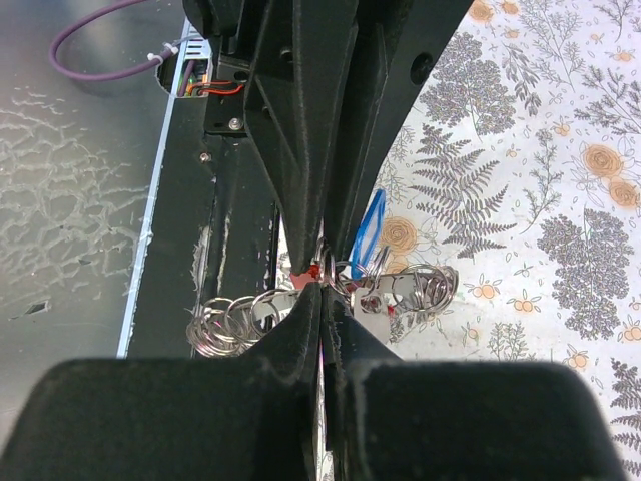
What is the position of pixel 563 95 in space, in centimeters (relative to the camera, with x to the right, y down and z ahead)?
(27.2, -16.9, 44.0)

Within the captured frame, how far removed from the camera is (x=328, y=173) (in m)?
0.138

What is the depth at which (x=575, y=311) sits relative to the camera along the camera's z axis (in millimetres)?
352

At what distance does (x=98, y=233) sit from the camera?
38.2 centimetres

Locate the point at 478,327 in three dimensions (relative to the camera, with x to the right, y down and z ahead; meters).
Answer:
(0.137, 0.073, 0.348)

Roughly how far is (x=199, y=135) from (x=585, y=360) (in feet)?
1.411

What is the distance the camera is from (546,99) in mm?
438

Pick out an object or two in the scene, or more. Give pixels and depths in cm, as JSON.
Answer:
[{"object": "red tag", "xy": [314, 273], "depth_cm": 15.1}]

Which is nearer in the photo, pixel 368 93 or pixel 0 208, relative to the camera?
pixel 368 93

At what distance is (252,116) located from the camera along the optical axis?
0.568 feet

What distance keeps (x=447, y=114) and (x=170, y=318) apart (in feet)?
1.162

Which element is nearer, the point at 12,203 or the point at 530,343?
the point at 530,343

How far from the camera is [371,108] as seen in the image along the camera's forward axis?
13.3 cm

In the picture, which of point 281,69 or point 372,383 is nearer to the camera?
point 372,383

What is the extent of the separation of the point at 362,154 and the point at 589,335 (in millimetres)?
324

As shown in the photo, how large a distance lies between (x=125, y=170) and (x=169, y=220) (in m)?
0.080

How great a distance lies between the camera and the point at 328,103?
0.419 feet

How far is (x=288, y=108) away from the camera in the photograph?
6.13 inches
